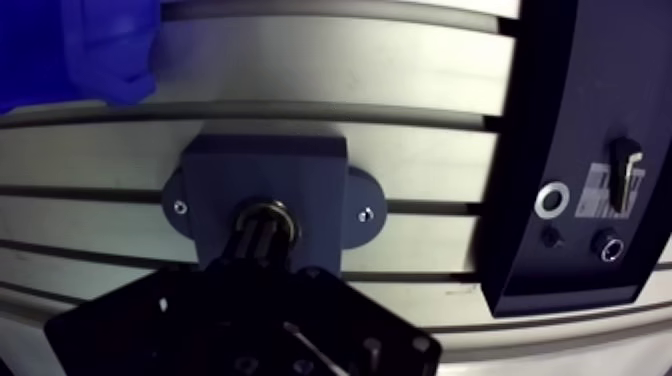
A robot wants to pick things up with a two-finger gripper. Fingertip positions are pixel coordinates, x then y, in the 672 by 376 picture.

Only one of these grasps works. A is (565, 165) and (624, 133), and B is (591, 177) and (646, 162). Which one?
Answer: B

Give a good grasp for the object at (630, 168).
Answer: [[589, 156], [644, 185]]

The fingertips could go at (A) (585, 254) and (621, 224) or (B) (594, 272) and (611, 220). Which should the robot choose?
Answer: A

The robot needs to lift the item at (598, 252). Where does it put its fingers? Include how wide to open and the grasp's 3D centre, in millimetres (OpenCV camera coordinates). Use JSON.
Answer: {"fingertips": [[573, 249], [633, 234]], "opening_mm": 53, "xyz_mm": [179, 28, 203]}

